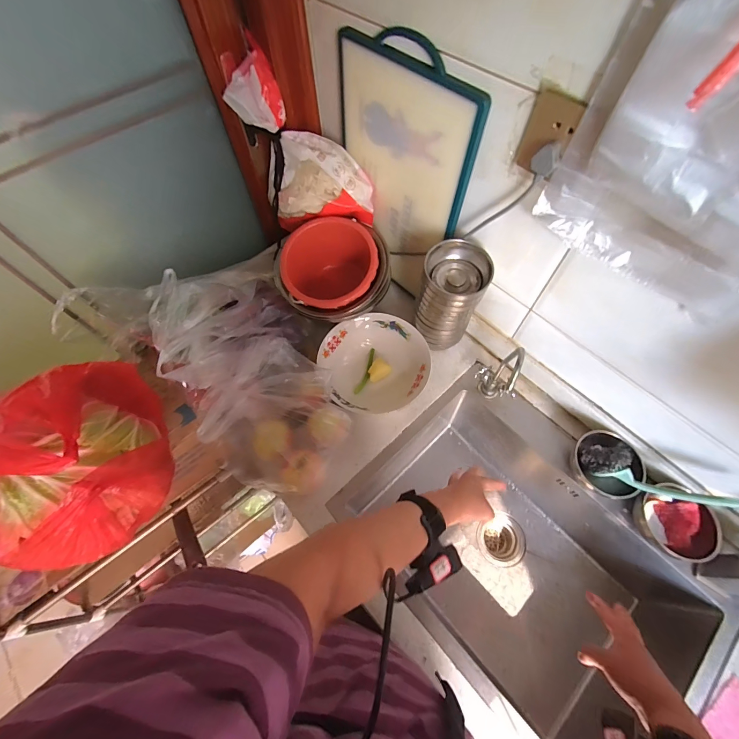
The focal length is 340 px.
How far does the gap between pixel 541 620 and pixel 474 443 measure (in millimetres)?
379

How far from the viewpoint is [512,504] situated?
80.9cm

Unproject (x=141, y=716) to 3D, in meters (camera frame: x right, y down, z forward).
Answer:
(-0.094, 0.144, 0.142)

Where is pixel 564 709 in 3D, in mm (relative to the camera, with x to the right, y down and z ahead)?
(362, 631, 634)

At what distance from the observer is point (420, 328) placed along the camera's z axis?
719 mm

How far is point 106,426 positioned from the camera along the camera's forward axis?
0.508 metres

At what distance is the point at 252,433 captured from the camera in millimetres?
608

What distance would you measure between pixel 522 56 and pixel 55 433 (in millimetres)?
771

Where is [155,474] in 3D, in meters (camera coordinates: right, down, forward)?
(-0.312, 0.153, 0.500)

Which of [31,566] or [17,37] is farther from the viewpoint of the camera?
[17,37]

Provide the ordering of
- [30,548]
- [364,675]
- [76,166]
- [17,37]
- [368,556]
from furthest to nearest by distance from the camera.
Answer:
[17,37] → [76,166] → [30,548] → [364,675] → [368,556]

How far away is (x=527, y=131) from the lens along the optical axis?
443mm

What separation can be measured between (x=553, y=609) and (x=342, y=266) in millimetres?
874

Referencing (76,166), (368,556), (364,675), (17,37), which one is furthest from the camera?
(17,37)

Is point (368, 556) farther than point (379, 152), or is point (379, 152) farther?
point (379, 152)

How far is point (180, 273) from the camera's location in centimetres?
95.0

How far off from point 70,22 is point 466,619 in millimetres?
1878

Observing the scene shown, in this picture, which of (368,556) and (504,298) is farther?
(504,298)

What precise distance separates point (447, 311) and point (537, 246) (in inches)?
7.10

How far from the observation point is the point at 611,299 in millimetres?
507

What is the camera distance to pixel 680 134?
32.0 cm

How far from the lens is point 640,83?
315 mm

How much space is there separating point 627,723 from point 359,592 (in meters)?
0.327
